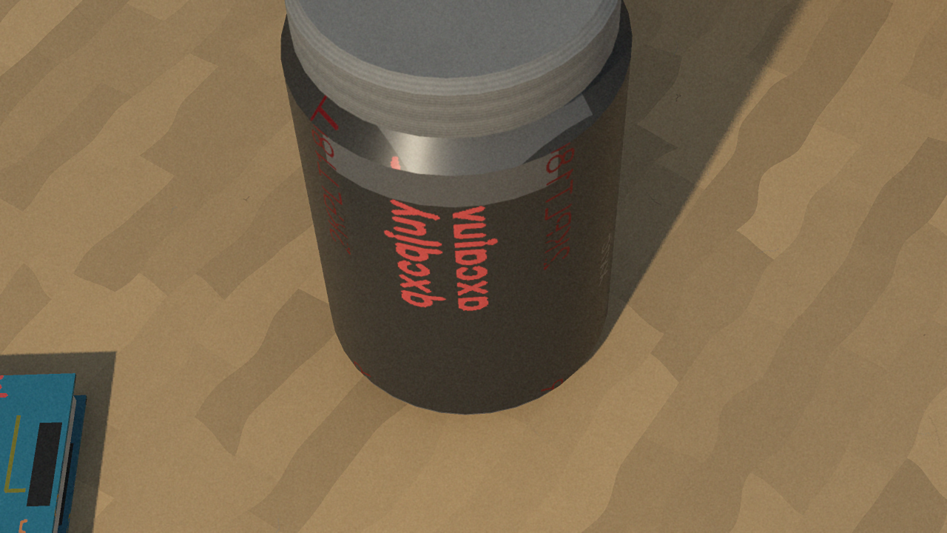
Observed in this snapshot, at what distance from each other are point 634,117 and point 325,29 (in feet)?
0.48

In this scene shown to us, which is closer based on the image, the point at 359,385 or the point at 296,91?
the point at 296,91

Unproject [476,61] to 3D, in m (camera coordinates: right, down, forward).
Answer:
(0.000, -0.034, 0.243)

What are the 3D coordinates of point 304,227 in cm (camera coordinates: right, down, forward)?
(-4.1, -0.9, 36.4)

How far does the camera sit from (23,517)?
0.31 meters

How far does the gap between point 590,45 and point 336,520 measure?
126mm

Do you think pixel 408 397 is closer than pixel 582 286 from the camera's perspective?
No

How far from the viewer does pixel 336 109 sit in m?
0.26

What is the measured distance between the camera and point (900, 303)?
347 mm

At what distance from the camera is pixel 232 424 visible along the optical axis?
1.096 ft

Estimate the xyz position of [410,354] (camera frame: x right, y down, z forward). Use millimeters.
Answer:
(-13, 18, 310)

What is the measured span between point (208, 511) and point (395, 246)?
0.276 ft

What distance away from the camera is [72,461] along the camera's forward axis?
1.079 ft

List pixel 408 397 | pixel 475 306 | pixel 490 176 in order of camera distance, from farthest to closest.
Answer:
pixel 408 397
pixel 475 306
pixel 490 176

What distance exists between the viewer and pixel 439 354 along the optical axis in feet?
1.01

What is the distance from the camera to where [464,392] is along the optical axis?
1.046 feet

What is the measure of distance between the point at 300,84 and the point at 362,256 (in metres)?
0.04

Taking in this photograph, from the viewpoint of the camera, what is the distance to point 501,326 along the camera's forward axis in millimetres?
298

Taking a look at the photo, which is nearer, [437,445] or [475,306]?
[475,306]

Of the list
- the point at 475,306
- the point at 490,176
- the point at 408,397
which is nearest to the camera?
the point at 490,176

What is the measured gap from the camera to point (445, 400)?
32.3 centimetres

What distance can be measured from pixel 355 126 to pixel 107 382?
11.6 cm

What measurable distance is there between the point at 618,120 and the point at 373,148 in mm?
47
